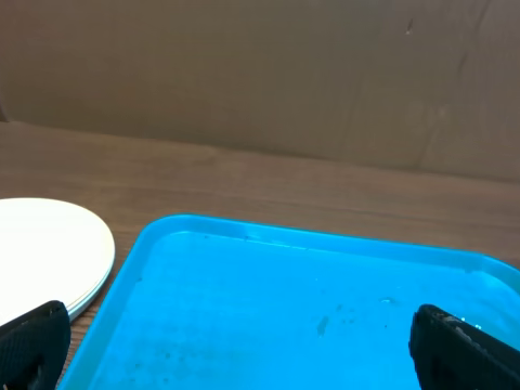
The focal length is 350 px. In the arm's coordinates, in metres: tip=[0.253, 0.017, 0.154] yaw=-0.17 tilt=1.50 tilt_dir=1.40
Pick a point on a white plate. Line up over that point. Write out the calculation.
White plate: at (4, 255)
Spot straight below the gripper: below the picture
Error right in the picture ~ -0.202 m
Error up in the picture ~ 0.186 m
Picture right, in the arm's axes = (cos(yaw), sin(yaw)) = (cos(-0.17), sin(-0.17)) = (0.986, -0.169)
Picture up, in the arm's axes = (-sin(yaw), cos(yaw)) = (0.169, 0.986)
Move = error right * picture right + error up * picture up = -0.202 * (0.986, -0.169) + 0.186 * (0.169, 0.986) = (-0.168, 0.218) m
New position = tip + move = (0.253, 0.017) + (-0.168, 0.218) = (0.085, 0.235) m
Length of the move = sqrt((-0.168)**2 + 0.218**2) = 0.275 m
Lined up before moving (within 0.02 m)? 0.275 >= 0.02, so no
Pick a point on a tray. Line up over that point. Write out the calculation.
Tray: at (250, 304)
Spot straight below the gripper: below the picture
Error right in the picture ~ 0.028 m
Error up in the picture ~ 0.154 m
Picture right, in the arm's axes = (cos(yaw), sin(yaw)) = (cos(-0.17), sin(-0.17)) = (0.986, -0.169)
Picture up, in the arm's axes = (-sin(yaw), cos(yaw)) = (0.169, 0.986)
Move = error right * picture right + error up * picture up = 0.028 * (0.986, -0.169) + 0.154 * (0.169, 0.986) = (0.054, 0.147) m
New position = tip + move = (0.253, 0.017) + (0.054, 0.147) = (0.307, 0.164) m
Length of the move = sqrt(0.054**2 + 0.147**2) = 0.157 m
Lined up before moving (within 0.02 m)? 0.157 >= 0.02, so no
